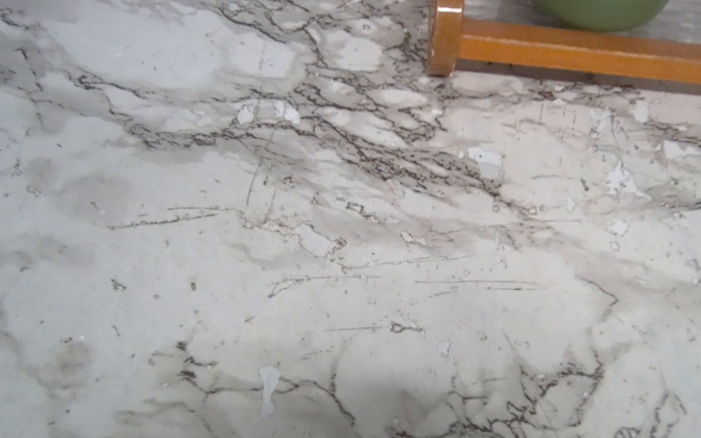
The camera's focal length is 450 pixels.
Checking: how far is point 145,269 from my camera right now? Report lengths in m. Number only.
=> 0.171
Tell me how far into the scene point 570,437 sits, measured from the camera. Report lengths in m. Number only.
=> 0.134
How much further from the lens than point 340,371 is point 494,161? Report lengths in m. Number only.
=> 0.041
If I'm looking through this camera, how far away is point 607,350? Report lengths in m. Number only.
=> 0.147
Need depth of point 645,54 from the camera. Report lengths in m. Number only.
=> 0.184
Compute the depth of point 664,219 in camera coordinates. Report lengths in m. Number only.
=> 0.173
